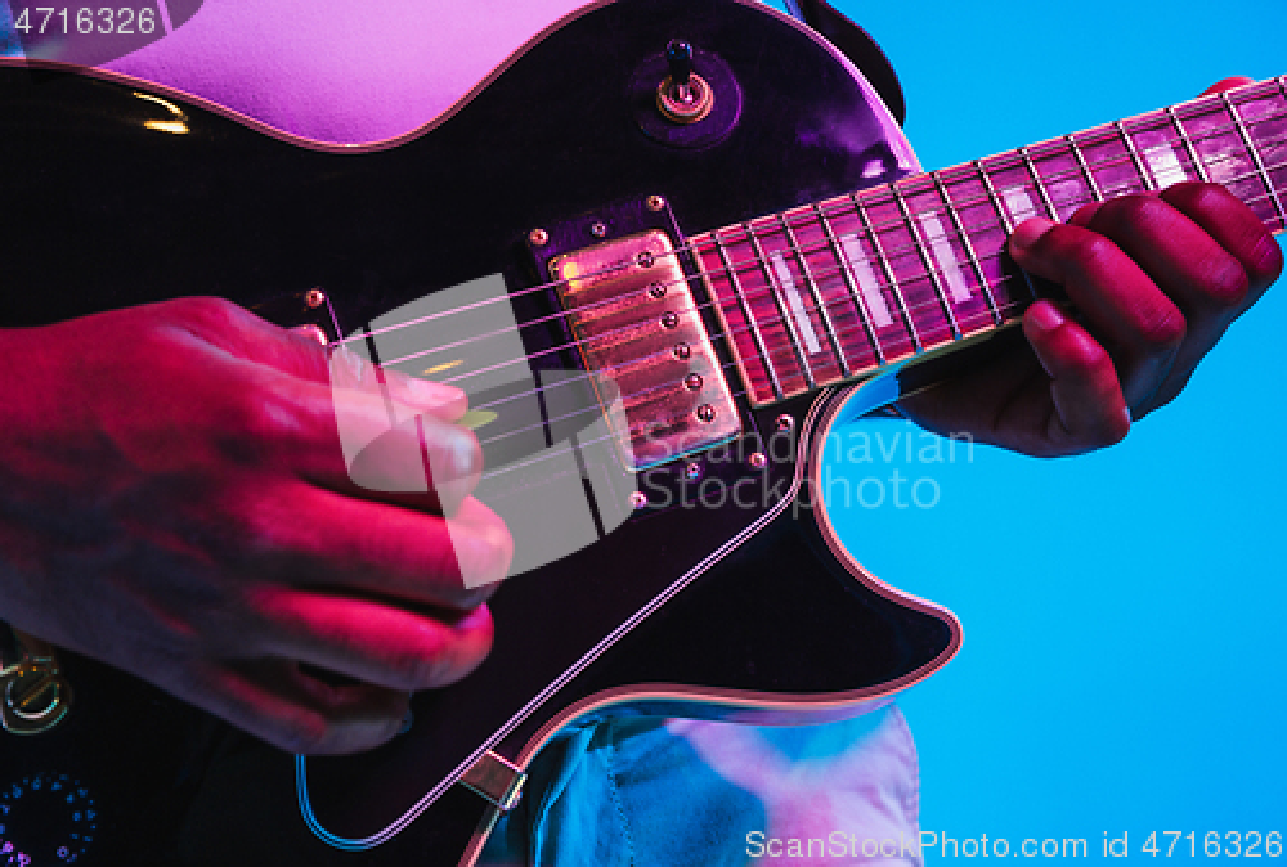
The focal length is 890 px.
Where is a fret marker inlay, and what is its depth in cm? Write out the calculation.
Position in the image: (794, 302)
Edges: (773, 250), (817, 353)
Size in pixels = √((817 − 773)² + (353 − 250)²) = 112 px
Real size ≈ 3.5 cm
Depth = focal length × real size / size in pixels = 890 × 3.5 / 112 = 27.8 cm
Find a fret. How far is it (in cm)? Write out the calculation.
Position in the image: (742, 328)
Edges: (709, 235), (770, 400)
Size in pixels = √((770 − 709)² + (400 − 235)²) = 176 px
Real size ≈ 5.5 cm
Depth = focal length × real size / size in pixels = 890 × 5.5 / 176 = 27.8 cm
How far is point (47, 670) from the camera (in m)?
0.23
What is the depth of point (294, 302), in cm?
25.6
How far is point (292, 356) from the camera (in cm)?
21.9
